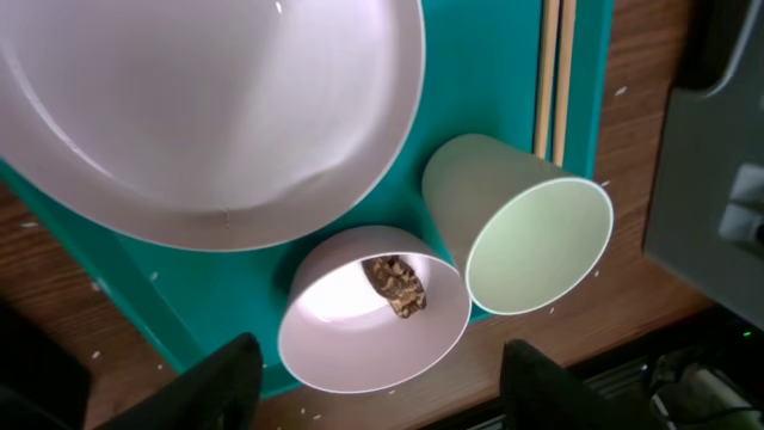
### the depth at the white plate at <208, 117>? Give it in centimetres.
18.7

### how far up or down should you move the gripper, in its own frame, to line up on the white plate at <208, 117>? Give it in centimetres.
3.3 up

### Should the TCP slide left or right to align with the bowl at <353, 350>?
left

### Tell me the sideways offset of the white plate at <208, 117> relative to the end effector. Give it in centimetres.
8.4 to the left

### Approach-axis distance from fingertips to the bowl at <353, 350>, please. Give it in centimetres.
13.0

